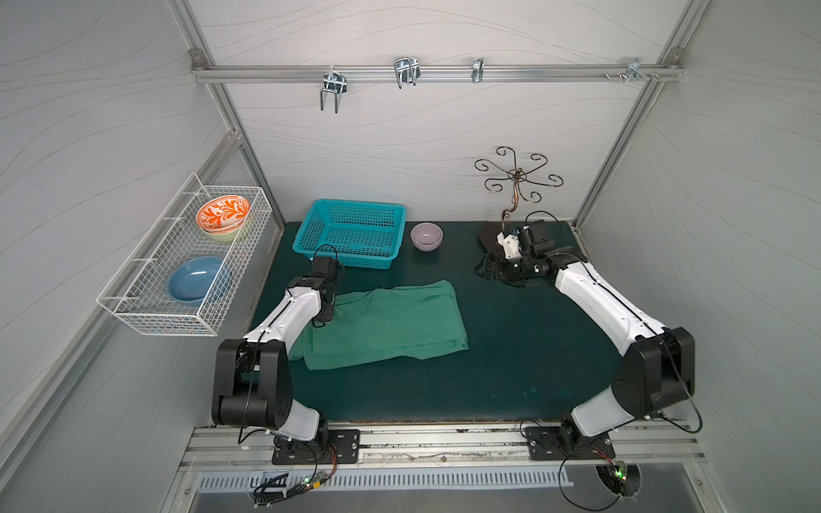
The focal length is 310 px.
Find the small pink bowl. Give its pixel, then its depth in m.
(426, 236), 1.145 m
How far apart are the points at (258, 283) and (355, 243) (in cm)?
36.4
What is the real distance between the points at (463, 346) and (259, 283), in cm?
74.2
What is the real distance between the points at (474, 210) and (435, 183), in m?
0.198
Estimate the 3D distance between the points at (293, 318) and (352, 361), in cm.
37.5
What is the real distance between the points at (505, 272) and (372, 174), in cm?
59.7
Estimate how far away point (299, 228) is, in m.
1.075
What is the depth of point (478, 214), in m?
1.236
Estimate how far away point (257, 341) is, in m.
0.463
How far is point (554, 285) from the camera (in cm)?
61.4
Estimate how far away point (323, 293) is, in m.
0.658
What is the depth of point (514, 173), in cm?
92.0
